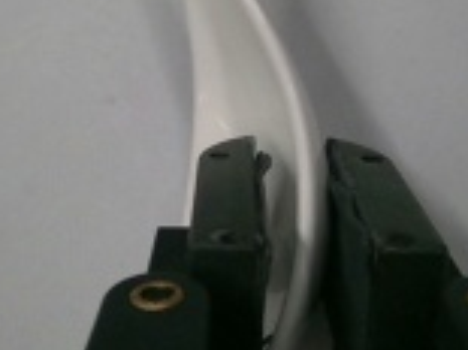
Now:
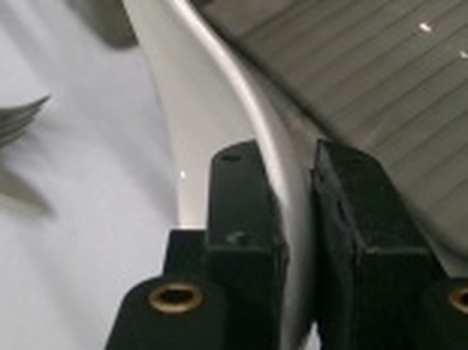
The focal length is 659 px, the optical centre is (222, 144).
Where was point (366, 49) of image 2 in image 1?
out of view
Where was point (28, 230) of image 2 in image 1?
out of view
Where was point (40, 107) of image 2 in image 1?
out of view
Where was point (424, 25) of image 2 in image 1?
out of view
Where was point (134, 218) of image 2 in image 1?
out of view
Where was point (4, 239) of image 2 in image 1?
out of view
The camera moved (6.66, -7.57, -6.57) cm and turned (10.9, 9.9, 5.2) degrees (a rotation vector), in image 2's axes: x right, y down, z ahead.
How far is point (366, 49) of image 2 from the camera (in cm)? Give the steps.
Match in image 1: out of view, so can't triangulate
Estimated depth ≈ 26.6 cm
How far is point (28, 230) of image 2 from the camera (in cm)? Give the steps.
Match in image 1: out of view, so can't triangulate
Estimated depth ≈ 23.6 cm
